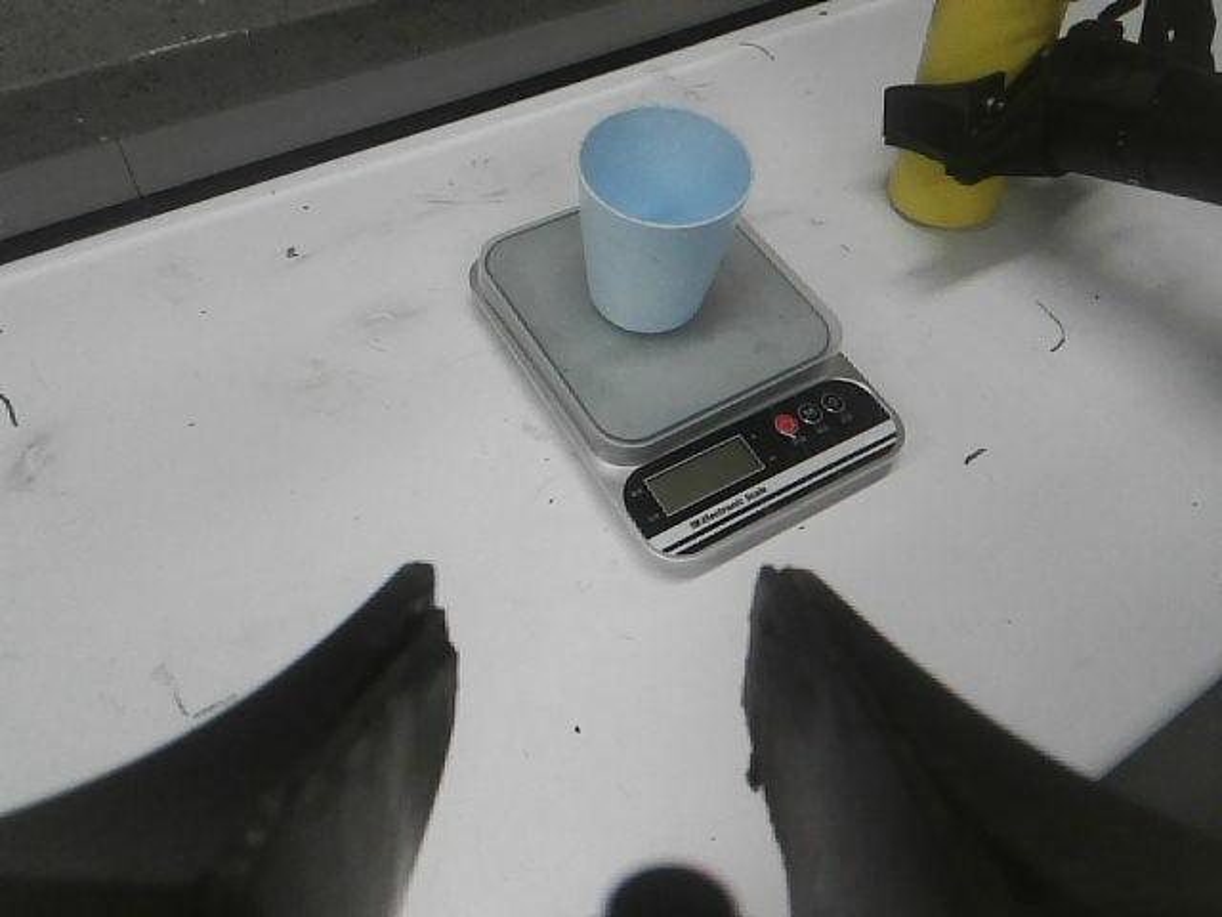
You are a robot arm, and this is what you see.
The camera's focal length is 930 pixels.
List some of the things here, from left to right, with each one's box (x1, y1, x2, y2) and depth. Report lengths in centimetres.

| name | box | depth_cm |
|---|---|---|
| electronic kitchen scale | [472, 210, 903, 564] | 43.3 |
| light blue cup | [579, 107, 752, 332] | 44.2 |

